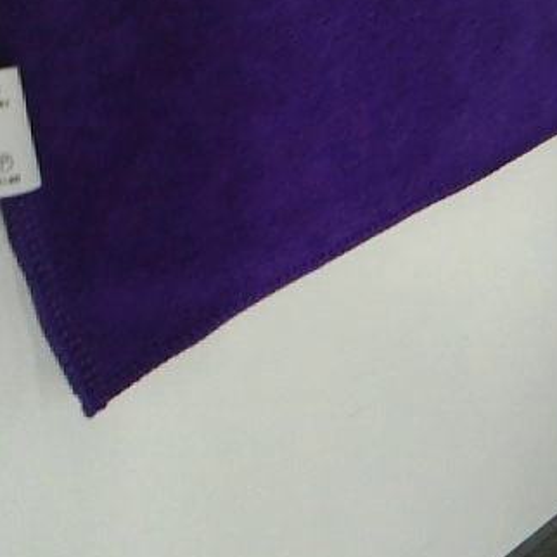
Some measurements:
(1) need the TCP aimed at the towel at column 288, row 18, camera frame up or down? Format: JSON
Solution: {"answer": "up"}
(2) In this wrist-cam shot, is the towel at column 288, row 18 right of the fingers? Format: JSON
Solution: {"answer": true}
(3) Along the approach vector, what's the offset from the TCP to the towel at column 288, row 18? (Unit: metres) Format: JSON
Solution: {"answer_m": 0.115}
